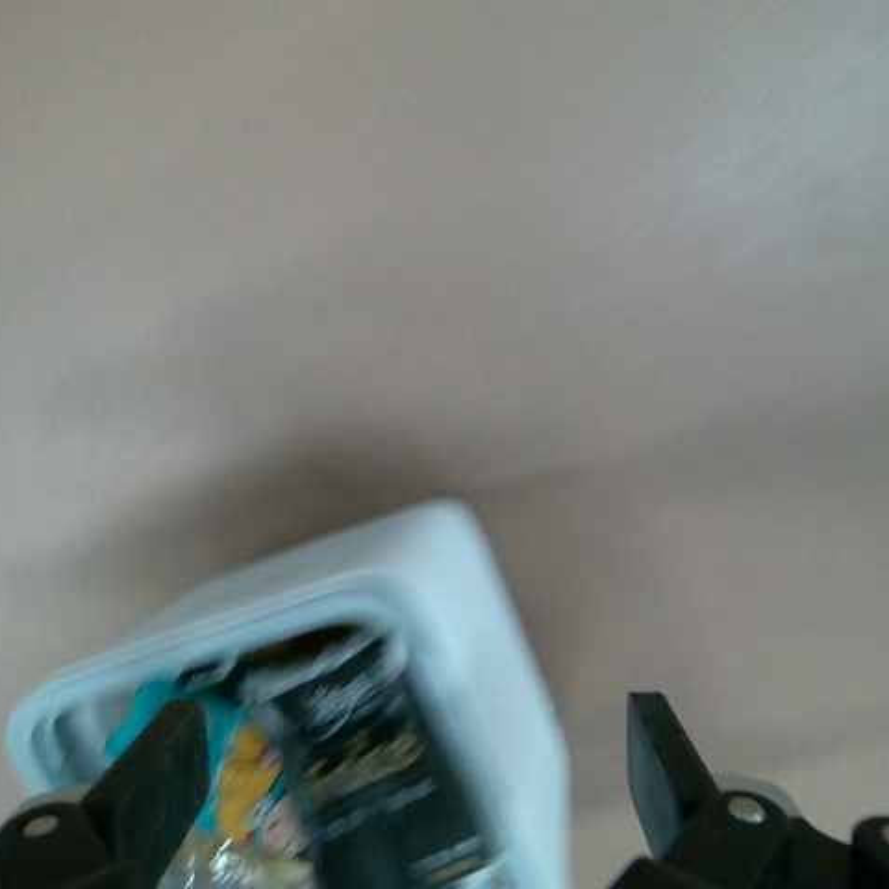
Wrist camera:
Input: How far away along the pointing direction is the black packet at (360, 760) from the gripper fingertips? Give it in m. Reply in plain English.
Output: Looking down the gripper's axis, the fingertips are behind the black packet at (360, 760) by 0.031 m.
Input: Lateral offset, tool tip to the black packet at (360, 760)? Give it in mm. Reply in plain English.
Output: Measured sideways from the fingers, the position of the black packet at (360, 760) is 18 mm to the left.
